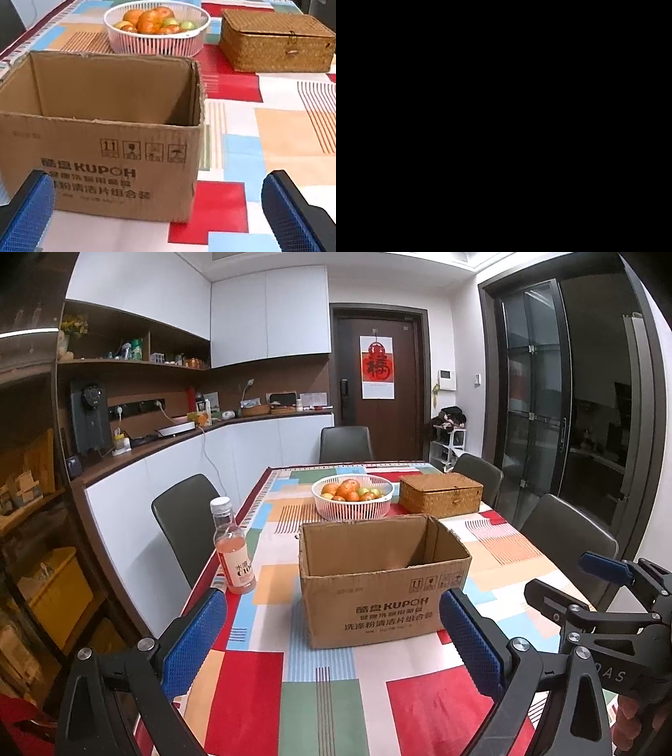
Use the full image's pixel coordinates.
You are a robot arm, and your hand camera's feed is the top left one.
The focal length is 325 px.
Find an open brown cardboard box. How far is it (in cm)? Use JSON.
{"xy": [100, 153], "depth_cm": 30.5}
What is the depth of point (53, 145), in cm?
30.7
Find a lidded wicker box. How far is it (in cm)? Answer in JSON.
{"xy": [278, 39], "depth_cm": 64.6}
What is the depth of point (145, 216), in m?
0.36
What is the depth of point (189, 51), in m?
0.71
